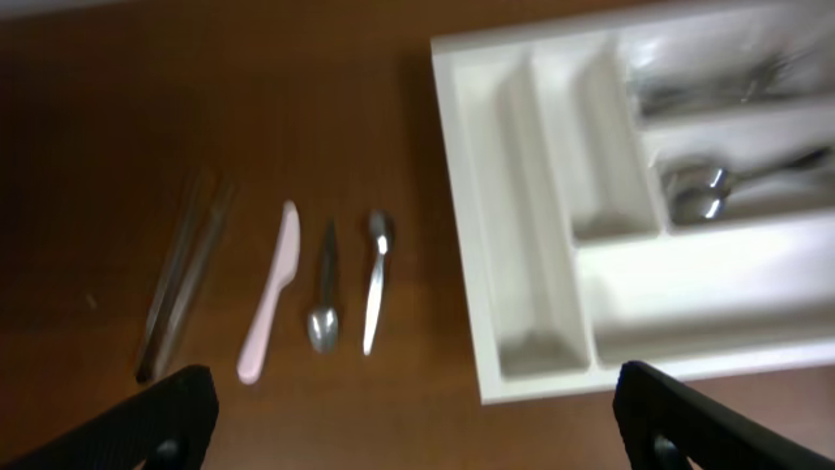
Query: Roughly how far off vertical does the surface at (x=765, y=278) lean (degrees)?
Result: 88
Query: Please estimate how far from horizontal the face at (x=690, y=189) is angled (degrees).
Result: 7
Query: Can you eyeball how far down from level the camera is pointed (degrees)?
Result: 75
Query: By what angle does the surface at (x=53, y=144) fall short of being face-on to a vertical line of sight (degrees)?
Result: 0
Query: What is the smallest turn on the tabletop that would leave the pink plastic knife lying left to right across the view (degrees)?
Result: 78
